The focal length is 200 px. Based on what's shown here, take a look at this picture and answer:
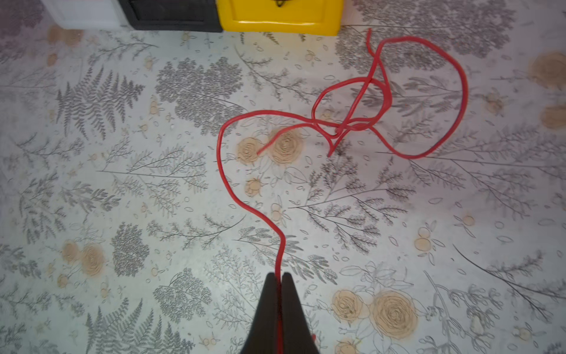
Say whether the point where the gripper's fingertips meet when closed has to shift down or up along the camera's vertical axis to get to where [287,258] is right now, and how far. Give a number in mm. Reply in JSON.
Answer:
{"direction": "down", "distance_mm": 34}

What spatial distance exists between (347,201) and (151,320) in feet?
0.86

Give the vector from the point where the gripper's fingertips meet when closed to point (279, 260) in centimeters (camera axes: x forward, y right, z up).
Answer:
(10.8, 0.1, -3.4)

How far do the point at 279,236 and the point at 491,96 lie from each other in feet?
0.76

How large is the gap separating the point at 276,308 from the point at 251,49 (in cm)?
24.5

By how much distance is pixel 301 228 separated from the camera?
8.10 inches

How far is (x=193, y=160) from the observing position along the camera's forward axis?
239mm

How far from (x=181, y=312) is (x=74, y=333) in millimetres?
165

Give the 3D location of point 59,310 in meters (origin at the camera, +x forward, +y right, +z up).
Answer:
(0.266, -0.295, -0.175)

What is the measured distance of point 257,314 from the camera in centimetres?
7.0

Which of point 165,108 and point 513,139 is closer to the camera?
point 513,139

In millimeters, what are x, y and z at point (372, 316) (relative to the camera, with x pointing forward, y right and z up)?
(186, 87, -127)

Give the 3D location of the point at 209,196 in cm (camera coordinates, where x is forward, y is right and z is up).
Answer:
(23.1, -8.2, -2.7)

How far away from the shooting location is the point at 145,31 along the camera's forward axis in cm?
27.0

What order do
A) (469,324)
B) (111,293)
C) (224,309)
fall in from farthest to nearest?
(111,293) > (224,309) > (469,324)

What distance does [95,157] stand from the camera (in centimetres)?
27.2

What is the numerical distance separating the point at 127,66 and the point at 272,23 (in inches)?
8.48

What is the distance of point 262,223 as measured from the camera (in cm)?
21.5

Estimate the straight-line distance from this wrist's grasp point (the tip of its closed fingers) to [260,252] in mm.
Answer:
124

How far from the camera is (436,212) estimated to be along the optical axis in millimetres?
181

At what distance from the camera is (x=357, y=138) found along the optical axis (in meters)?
0.20

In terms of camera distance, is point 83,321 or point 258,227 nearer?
point 258,227

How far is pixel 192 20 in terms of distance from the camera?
0.21 metres

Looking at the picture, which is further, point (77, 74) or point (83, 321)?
point (77, 74)

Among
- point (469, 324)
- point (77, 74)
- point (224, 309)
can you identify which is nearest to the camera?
point (469, 324)

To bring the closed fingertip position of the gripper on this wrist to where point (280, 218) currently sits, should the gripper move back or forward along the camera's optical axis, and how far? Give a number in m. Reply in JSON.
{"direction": "forward", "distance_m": 0.117}

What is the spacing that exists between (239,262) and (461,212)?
8.60 inches
